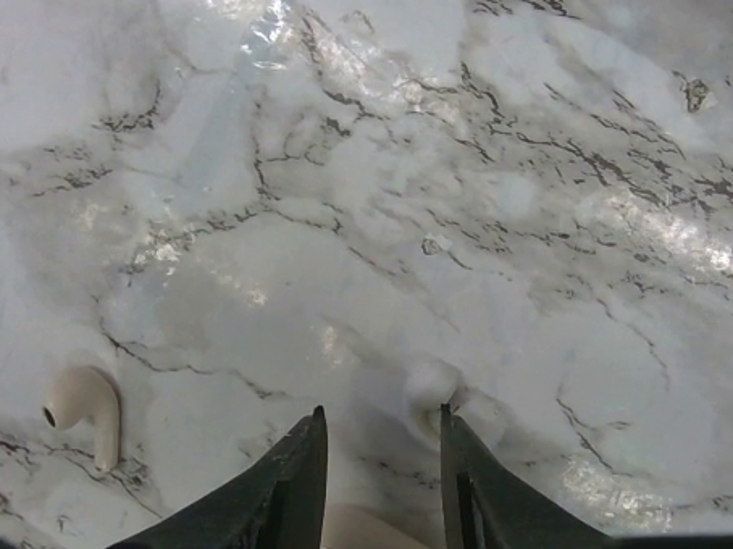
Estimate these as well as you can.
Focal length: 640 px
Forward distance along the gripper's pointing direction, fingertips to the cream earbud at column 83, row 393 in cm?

2.0 cm

